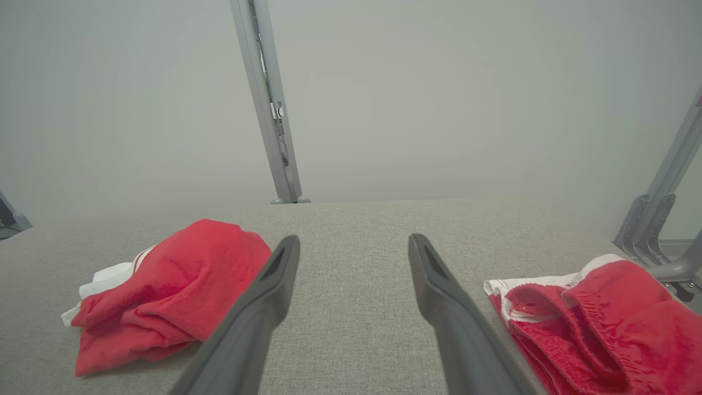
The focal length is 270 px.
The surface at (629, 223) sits 0.729 m from the camera.
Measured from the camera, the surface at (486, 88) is 0.605 m away.
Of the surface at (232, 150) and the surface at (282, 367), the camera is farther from the surface at (232, 150).
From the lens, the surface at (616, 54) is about 0.538 m away.
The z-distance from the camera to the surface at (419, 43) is 0.571 m.
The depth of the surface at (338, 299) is 0.277 m.
